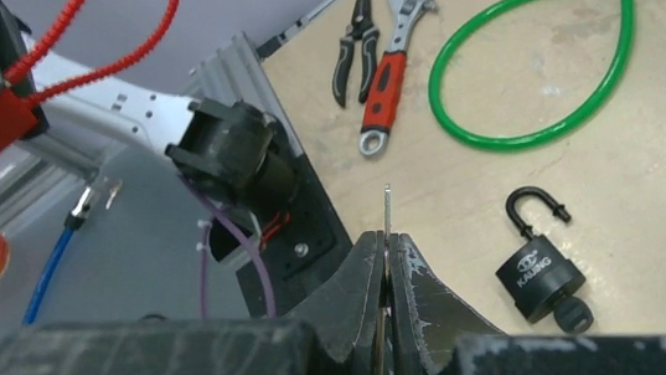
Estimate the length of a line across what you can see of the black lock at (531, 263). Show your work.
True size ≈ 5.5 cm
Edges: (496, 272), (563, 257)
Size in pixels = √((563 - 496)² + (272 - 257)²) = 69 px
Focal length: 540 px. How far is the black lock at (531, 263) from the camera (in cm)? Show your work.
Depth = focal length × true size / size in pixels = 540 × 5.5 / 69 = 43.0 cm
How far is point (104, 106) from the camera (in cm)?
48.1
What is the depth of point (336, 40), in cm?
69.7
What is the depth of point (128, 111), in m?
0.482
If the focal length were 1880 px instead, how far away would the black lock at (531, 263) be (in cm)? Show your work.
Depth = focal length × true size / size in pixels = 1880 × 5.5 / 69 = 149.9 cm
